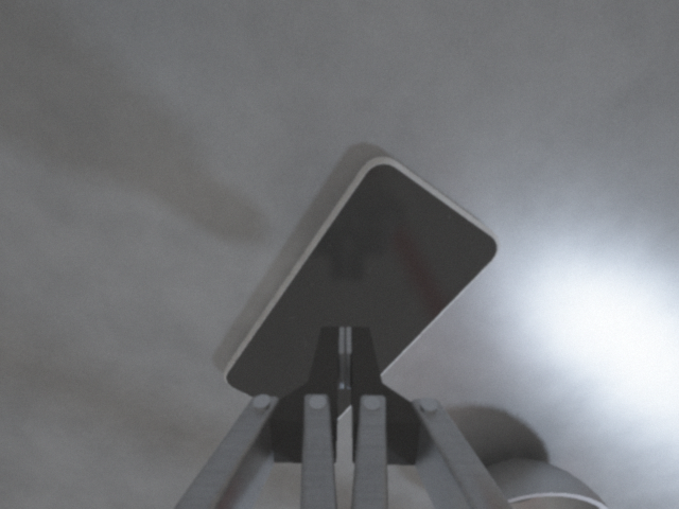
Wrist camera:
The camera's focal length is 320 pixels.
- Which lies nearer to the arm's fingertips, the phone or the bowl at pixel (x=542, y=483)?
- the phone
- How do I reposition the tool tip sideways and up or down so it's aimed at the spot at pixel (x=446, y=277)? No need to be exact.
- right: 2 inches, then up: 1 inch
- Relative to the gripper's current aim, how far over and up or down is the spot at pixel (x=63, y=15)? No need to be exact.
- left: 4 inches, then up: 5 inches
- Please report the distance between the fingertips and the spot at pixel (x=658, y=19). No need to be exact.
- 6 inches
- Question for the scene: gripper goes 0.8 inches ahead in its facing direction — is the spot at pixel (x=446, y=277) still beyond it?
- yes
